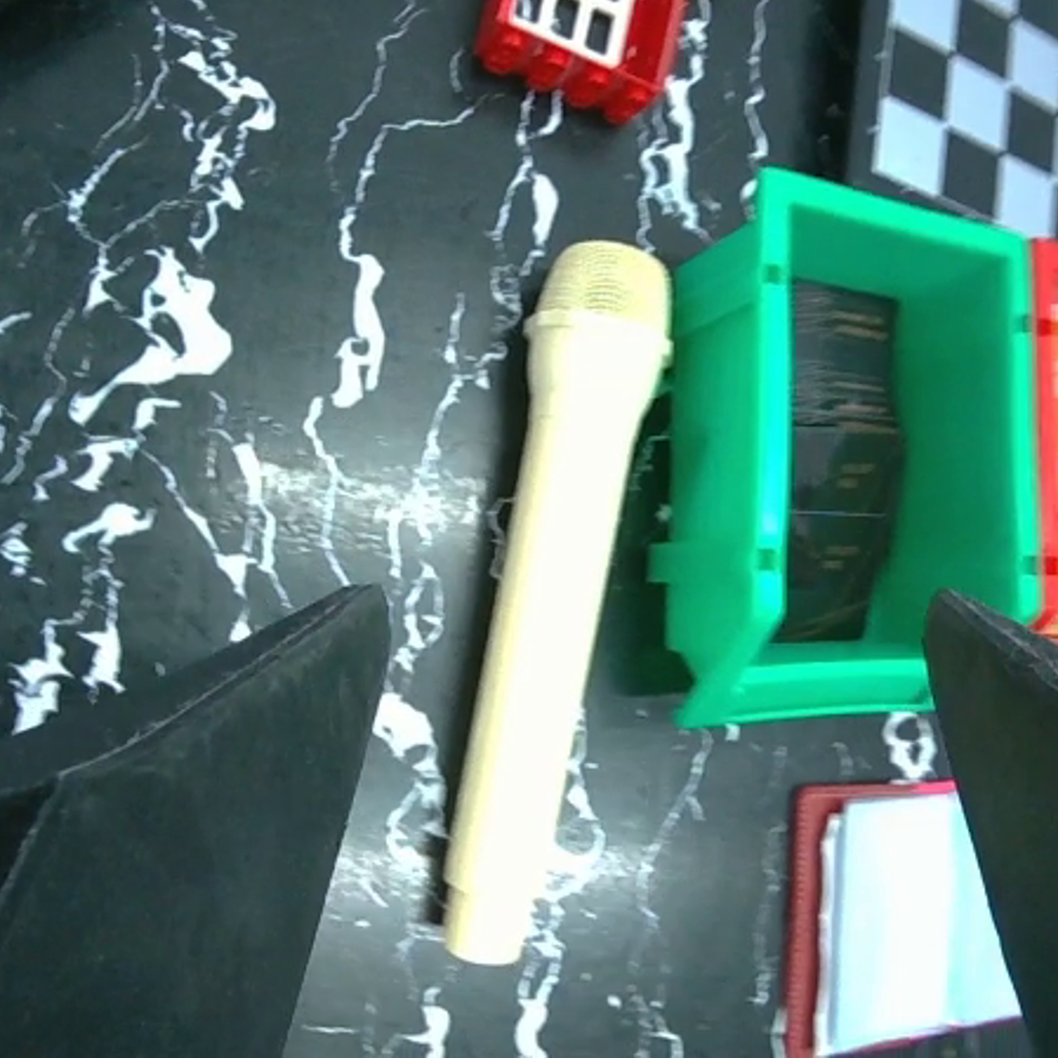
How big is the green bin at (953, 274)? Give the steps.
Actual span ≈ 18.6 cm
Opposite edges: (835, 185), (849, 713)
Span in pixels = √((849 - 835)² + (713 - 185)²) = 528 px
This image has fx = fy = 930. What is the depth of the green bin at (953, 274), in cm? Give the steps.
Distance from the camera = focal length · actual span / span in pixels = 930 · 18.6 / 528 = 32.8 cm
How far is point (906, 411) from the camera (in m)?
0.382
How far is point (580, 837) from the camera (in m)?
0.326
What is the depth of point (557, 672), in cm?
29.5
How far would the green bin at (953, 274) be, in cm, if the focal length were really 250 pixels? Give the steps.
Distance from the camera = focal length · actual span / span in pixels = 250 · 18.6 / 528 = 8.8 cm
